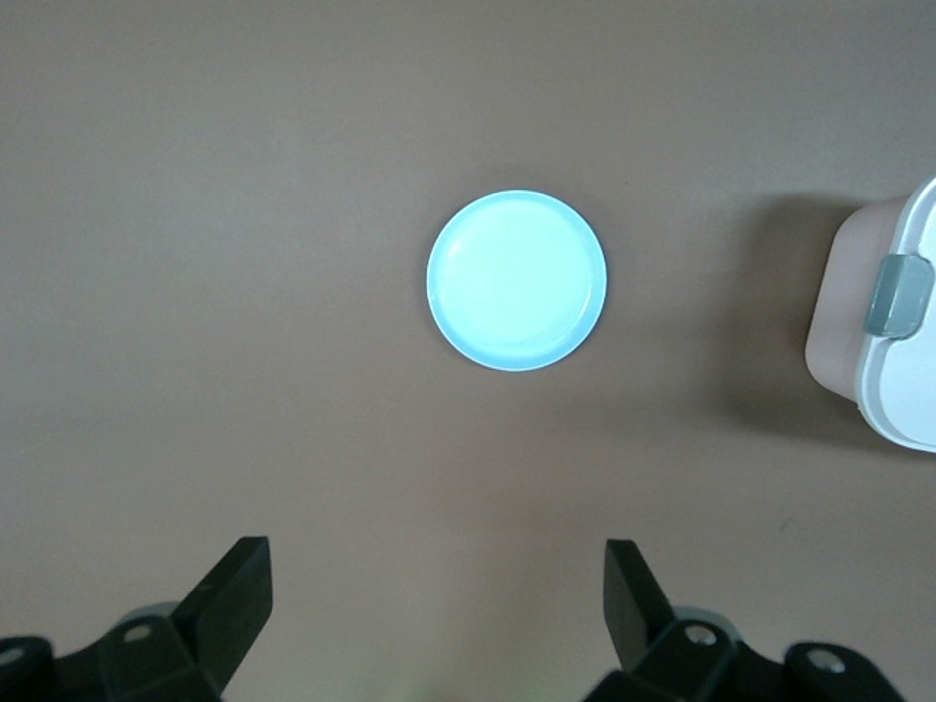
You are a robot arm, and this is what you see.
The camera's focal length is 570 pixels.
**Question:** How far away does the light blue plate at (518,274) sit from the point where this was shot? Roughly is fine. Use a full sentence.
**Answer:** The light blue plate at (518,274) is at a depth of 59 centimetres.

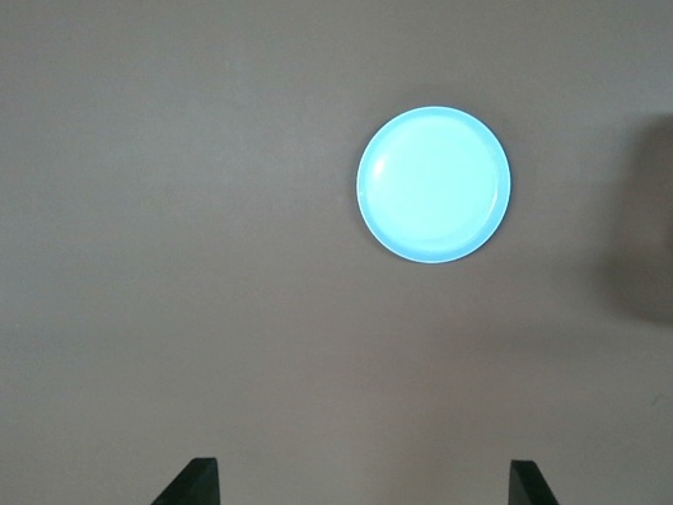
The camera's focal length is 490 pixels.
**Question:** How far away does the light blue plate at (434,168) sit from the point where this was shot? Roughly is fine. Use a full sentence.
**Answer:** The light blue plate at (434,168) is at a depth of 60 centimetres.

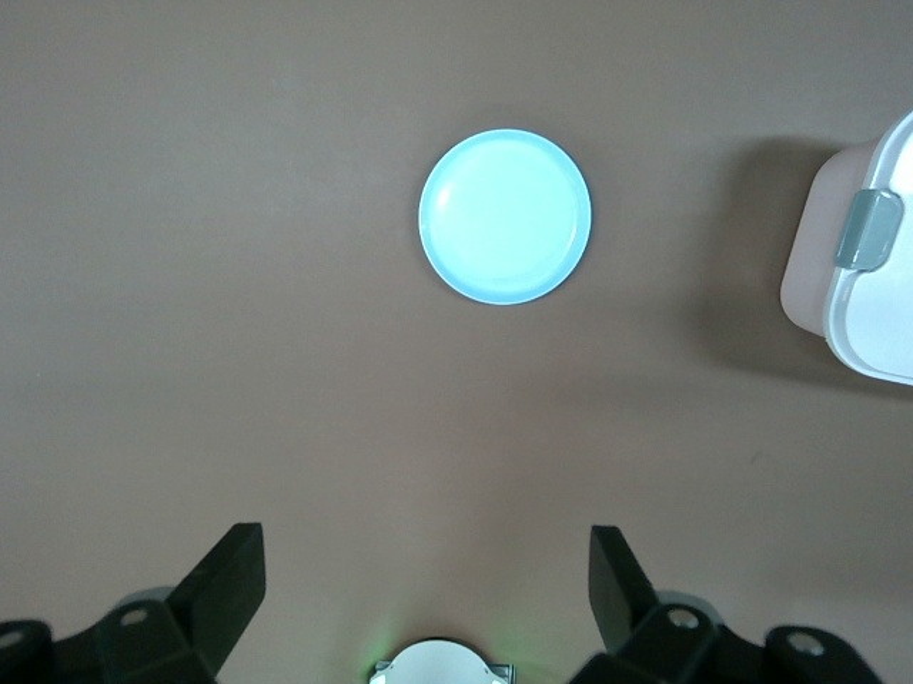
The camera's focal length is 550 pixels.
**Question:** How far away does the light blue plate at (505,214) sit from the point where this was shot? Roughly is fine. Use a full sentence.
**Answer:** The light blue plate at (505,214) is at a depth of 60 centimetres.

